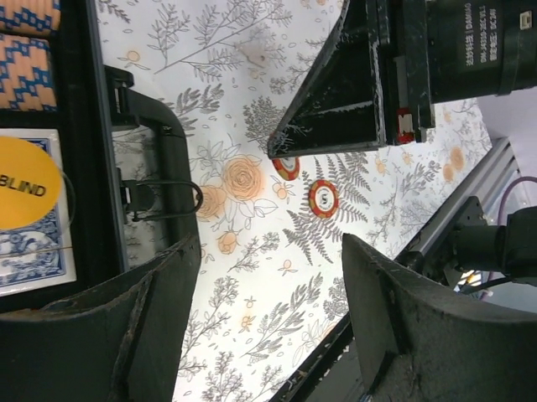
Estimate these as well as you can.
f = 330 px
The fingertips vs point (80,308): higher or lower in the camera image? The fingertips are higher in the camera image.
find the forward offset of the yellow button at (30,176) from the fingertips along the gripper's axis Roughly 0.040 m.
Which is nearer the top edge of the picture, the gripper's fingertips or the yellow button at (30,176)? The yellow button at (30,176) is nearer the top of the picture than the gripper's fingertips.
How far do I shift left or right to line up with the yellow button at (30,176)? Close to 0.126 m left.
